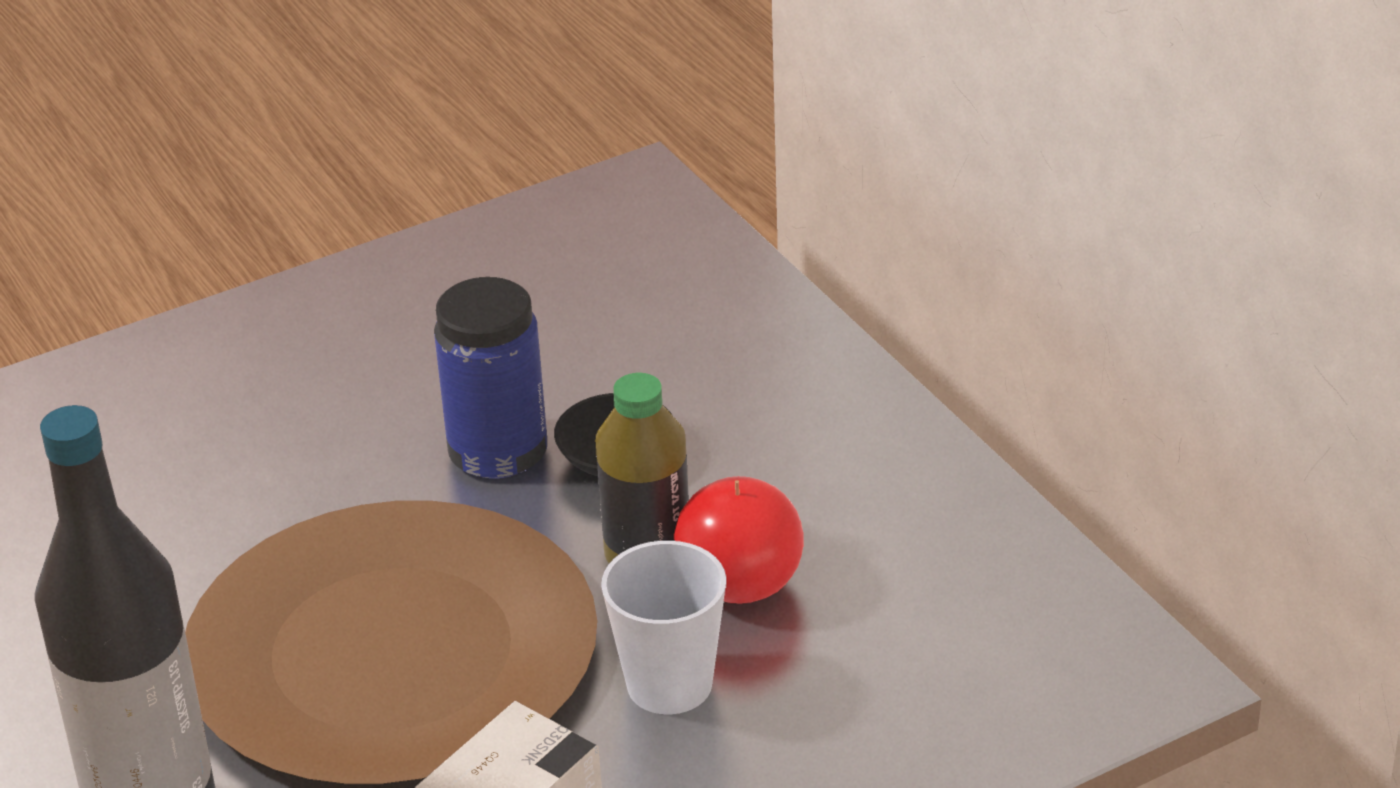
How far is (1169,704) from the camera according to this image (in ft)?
5.749

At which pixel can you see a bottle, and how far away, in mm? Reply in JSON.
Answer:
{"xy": [114, 629], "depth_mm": 1561}

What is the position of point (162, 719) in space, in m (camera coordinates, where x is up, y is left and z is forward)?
(-0.181, 0.299, 1.613)

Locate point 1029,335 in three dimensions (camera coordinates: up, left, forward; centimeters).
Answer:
(4.2, -23.7, 208.4)

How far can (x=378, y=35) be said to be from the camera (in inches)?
161.75

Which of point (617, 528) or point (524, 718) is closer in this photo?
point (524, 718)

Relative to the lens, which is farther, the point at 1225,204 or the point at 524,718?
the point at 1225,204

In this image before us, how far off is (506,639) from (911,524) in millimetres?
280

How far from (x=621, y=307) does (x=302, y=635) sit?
1.299 feet

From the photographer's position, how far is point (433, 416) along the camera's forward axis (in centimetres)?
200.1

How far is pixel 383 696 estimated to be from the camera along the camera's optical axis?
177.7cm

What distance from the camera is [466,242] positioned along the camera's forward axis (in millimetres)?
2166

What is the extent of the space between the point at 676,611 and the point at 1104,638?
10.52 inches

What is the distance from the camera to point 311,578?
6.105 ft

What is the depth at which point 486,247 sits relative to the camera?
2.160m

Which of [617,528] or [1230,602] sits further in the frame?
[1230,602]

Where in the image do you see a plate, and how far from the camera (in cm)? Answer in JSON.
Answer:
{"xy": [387, 638], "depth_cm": 181.8}

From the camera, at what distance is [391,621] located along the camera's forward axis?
1.830 m

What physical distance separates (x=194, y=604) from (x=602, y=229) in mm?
480
